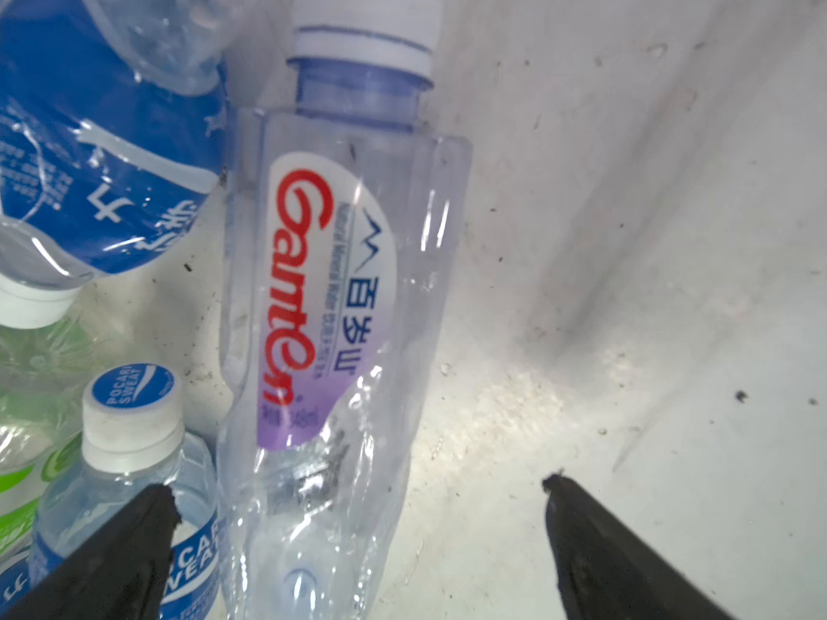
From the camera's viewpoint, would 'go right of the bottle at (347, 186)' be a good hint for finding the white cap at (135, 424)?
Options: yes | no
no
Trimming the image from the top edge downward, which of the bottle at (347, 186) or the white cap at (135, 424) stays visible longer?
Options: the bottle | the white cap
the white cap
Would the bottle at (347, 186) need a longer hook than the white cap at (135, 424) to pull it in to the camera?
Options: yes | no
no
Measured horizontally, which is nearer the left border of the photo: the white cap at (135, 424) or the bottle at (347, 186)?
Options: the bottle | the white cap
the white cap
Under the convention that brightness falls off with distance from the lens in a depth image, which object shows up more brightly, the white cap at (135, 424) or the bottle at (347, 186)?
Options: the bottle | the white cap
the bottle
